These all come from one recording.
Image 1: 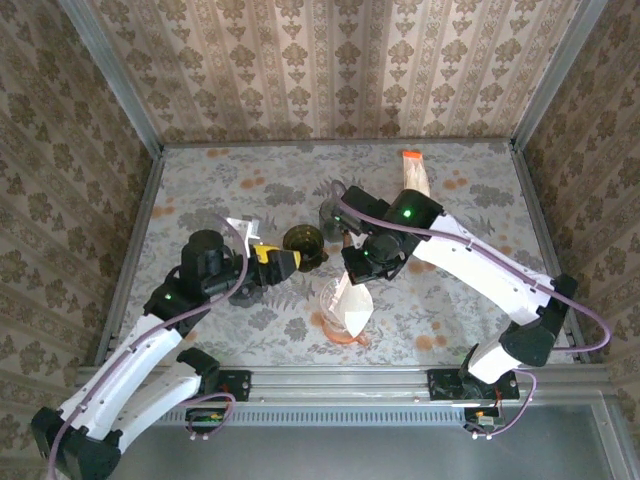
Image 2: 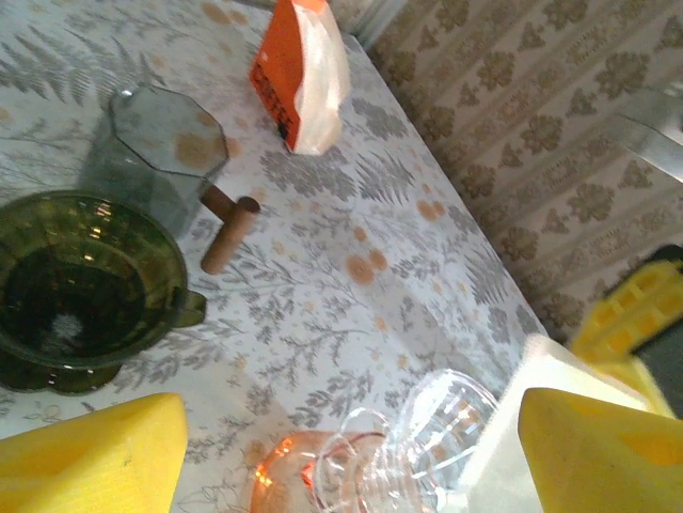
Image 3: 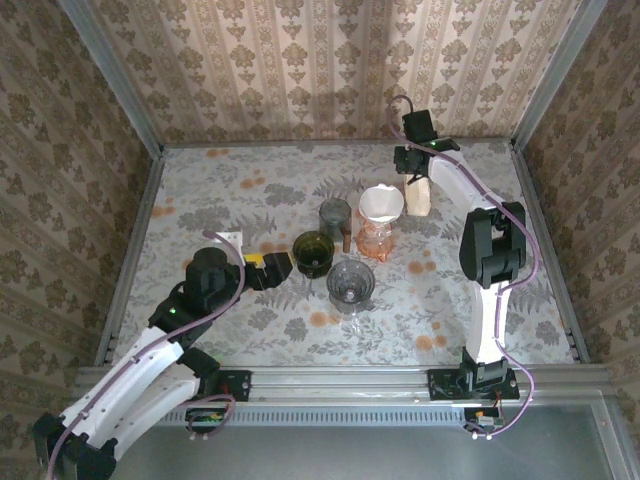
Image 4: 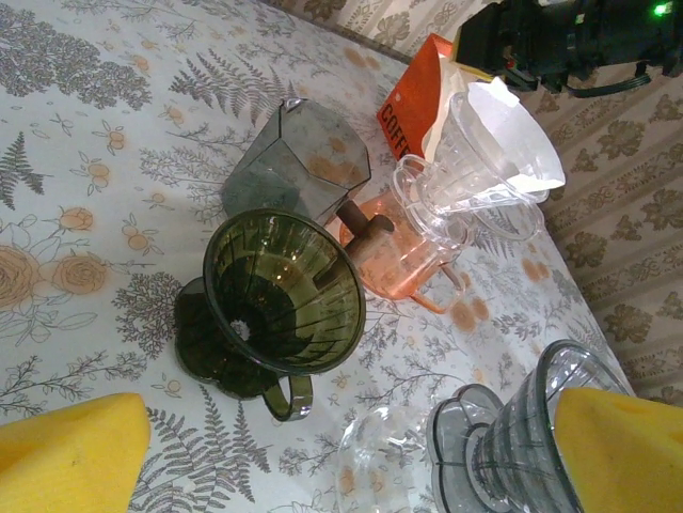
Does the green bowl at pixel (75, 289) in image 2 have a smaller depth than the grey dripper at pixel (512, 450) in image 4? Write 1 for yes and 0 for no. 0
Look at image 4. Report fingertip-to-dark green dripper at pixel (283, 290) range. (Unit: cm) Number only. 20.6
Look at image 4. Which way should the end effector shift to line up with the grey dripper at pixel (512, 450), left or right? right
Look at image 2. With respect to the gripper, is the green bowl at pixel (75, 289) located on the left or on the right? left
